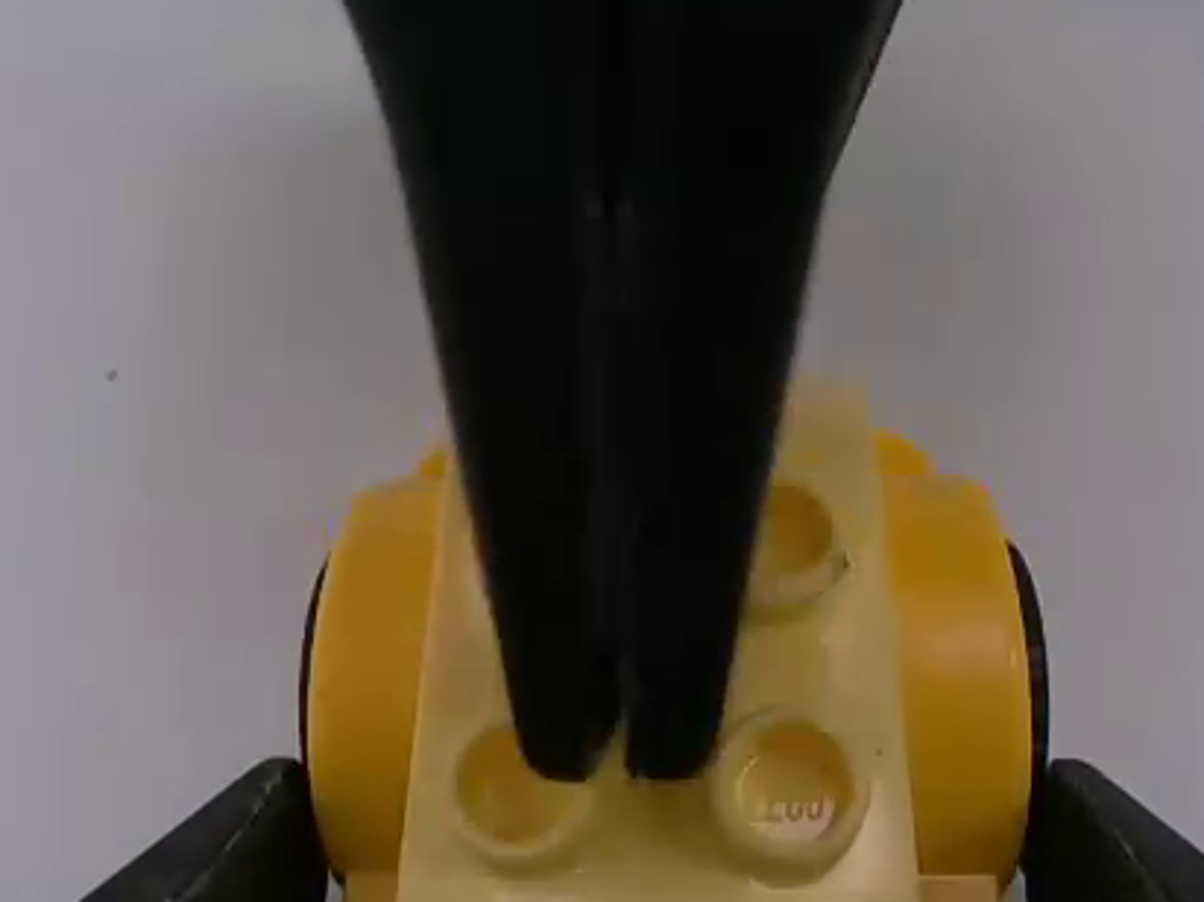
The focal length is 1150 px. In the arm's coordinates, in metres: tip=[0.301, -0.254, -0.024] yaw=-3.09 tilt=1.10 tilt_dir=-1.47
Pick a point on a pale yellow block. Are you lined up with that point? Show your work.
Pale yellow block: at (651, 880)
Spot straight below the gripper: (663, 830)
Error right in the picture: about 0.001 m
Error up in the picture: about -0.010 m
Picture right, in the arm's axes = (cos(yaw), sin(yaw)) = (cos(-3.09), sin(-3.09)) = (-0.999, -0.052)
Picture up, in the arm's axes = (-sin(yaw), cos(yaw)) = (0.052, -0.999)
Move = error right * picture right + error up * picture up = 0.001 * (-0.999, -0.052) + (-0.010) * (0.052, -0.999) = (-0.002, 0.010) m
Goal = tip + move = (0.301, -0.254) + (-0.002, 0.010) = (0.299, -0.244) m
Length of the move = sqrt((-0.002)^2 + 0.010^2) = 0.010 m
Lined up (within 0.02 m)? 0.010 < 0.02, so yes
